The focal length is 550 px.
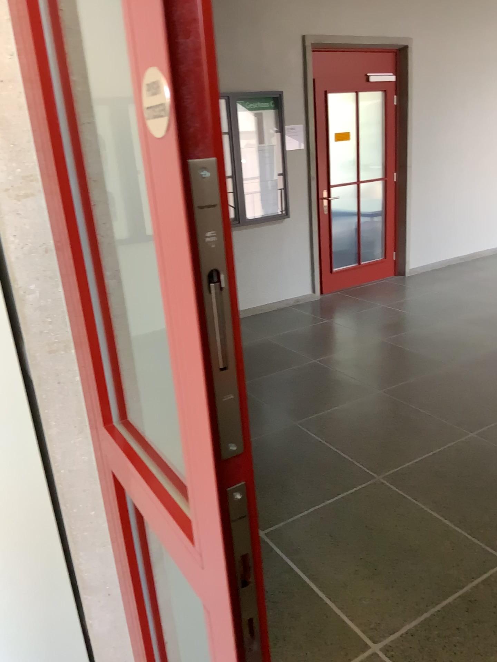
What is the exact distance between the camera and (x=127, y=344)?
3.76 feet

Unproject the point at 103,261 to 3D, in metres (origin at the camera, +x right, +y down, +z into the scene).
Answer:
(-0.28, -0.12, 1.06)

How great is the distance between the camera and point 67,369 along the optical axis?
1.12 meters

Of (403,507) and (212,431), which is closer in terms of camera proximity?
(212,431)

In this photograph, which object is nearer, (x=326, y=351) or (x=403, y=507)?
(x=403, y=507)

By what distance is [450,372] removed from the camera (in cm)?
375

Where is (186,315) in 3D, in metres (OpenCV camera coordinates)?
(-0.06, -0.01, 0.56)

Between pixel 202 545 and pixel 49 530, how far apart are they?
83 cm

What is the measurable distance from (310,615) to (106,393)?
4.45 ft

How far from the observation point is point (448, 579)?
203 centimetres

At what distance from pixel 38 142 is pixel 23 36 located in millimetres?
168

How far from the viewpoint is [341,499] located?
8.29ft

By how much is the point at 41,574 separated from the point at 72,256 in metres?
0.86

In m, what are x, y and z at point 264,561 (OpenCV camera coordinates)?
(0.07, 0.95, 2.19)

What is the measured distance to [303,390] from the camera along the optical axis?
3650 mm

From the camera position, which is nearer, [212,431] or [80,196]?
[212,431]

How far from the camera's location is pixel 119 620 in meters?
1.34

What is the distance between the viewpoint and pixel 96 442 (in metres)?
1.03

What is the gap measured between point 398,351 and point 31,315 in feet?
11.4

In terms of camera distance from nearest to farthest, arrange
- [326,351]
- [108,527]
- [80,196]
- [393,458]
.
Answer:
[80,196]
[108,527]
[393,458]
[326,351]

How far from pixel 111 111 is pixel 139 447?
0.68 meters

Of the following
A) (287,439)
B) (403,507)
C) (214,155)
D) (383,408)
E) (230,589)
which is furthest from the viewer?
(383,408)

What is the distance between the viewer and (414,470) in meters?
2.69
